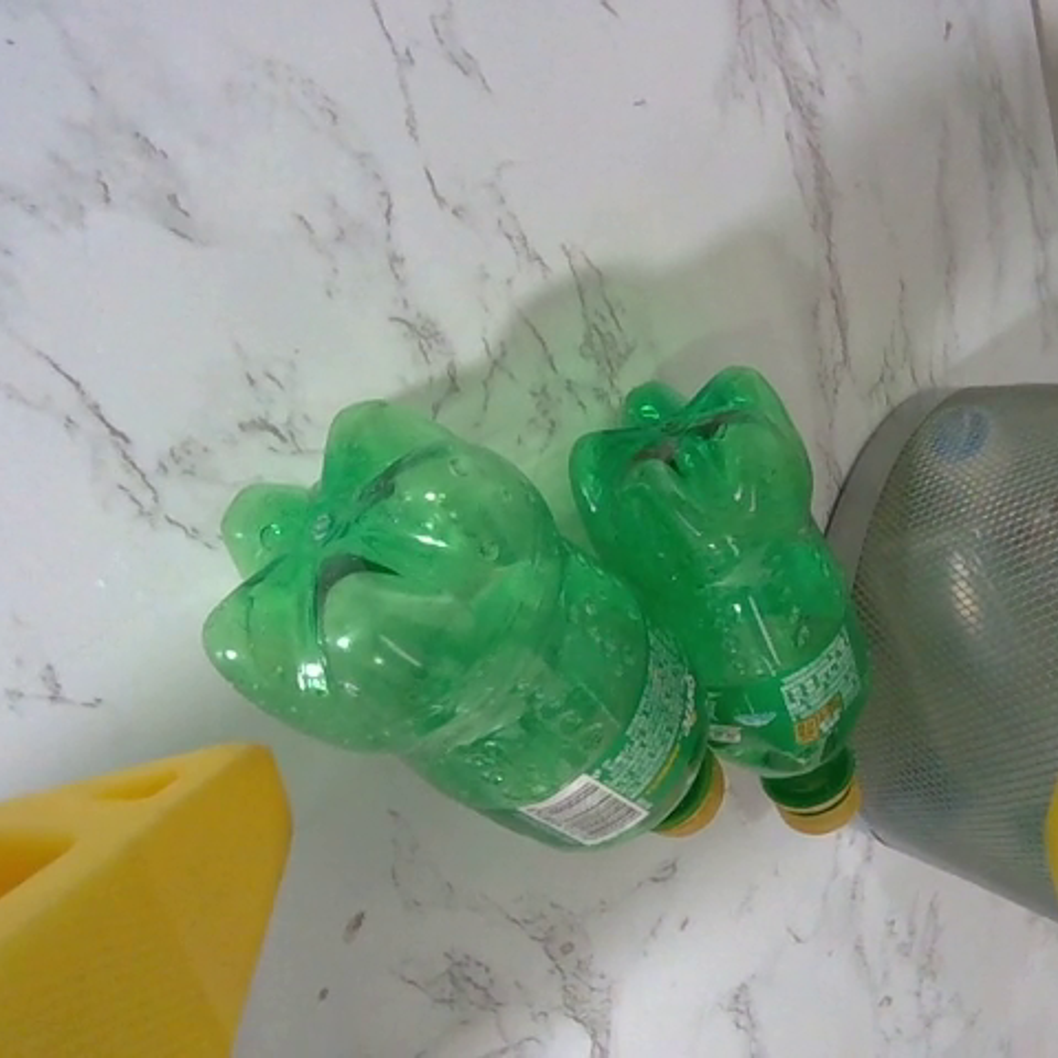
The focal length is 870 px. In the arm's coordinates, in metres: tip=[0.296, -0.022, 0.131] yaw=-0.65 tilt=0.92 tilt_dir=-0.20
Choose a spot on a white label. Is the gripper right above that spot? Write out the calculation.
White label: pixel (589, 814)
Where the gripper would land: (373, 671)
Gap right in the image ~ 0.053 m
Gap up in the image ~ -0.048 m
Image right, in the arm's axes = (cos(yaw), sin(yaw)) = (cos(-0.65), sin(-0.65)) = (0.796, -0.605)
Image up, in the arm's axes = (-sin(yaw), cos(yaw)) = (0.605, 0.796)
Move = gap right * image right + gap up * image up = 0.053 * (0.796, -0.605) + (-0.048) * (0.605, 0.796) = (0.013, -0.070) m
Target = tip + move = (0.296, -0.022) + (0.013, -0.070) = (0.309, -0.092) m
Length of the move = sqrt(0.013**2 + (-0.070)**2) = 0.071 m
Lined up (within 0.02 m)? 0.071 >= 0.02, so no
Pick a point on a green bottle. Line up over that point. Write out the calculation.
Green bottle: pixel (419, 618)
Where the gripper would land: (373, 671)
Gap right in the image ~ 0.007 m
Gap up in the image ~ 0.008 m
Image right, in the arm's axes = (cos(yaw), sin(yaw)) = (cos(-0.65), sin(-0.65)) = (0.796, -0.605)
Image up, in the arm's axes = (-sin(yaw), cos(yaw)) = (0.605, 0.796)
Move = gap right * image right + gap up * image up = 0.007 * (0.796, -0.605) + 0.008 * (0.605, 0.796) = (0.010, 0.002) m
Target = tip + move = (0.296, -0.022) + (0.010, 0.002) = (0.306, -0.020) m
Length of the move = sqrt(0.010**2 + 0.002**2) = 0.010 m
Already lined up (within 0.02 m)? 0.010 < 0.02, so yes
